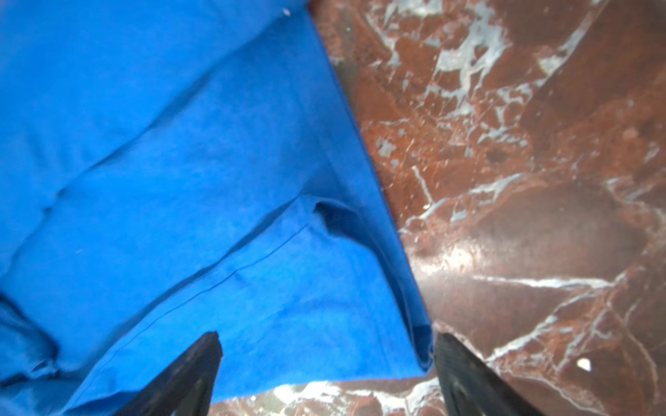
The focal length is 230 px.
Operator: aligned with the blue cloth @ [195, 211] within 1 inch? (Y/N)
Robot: N
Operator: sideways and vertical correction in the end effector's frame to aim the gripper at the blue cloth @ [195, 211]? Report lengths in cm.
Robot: left by 7.9 centimetres, then up by 2.0 centimetres
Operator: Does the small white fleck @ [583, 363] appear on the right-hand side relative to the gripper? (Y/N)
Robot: Y
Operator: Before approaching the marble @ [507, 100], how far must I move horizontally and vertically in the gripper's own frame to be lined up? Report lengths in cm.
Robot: right by 7.8 centimetres, then up by 8.2 centimetres
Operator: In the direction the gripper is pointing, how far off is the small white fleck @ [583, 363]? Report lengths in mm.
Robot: 13 millimetres
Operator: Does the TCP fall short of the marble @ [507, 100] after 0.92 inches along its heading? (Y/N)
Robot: Y
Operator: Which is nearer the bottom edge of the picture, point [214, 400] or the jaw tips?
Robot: point [214, 400]
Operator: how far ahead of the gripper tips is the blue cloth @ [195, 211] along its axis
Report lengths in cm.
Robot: 7.0 centimetres
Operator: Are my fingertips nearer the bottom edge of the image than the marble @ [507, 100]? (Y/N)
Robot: Y
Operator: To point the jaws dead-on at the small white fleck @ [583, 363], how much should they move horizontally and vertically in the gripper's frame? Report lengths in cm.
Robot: right by 13.8 centimetres, then down by 3.6 centimetres
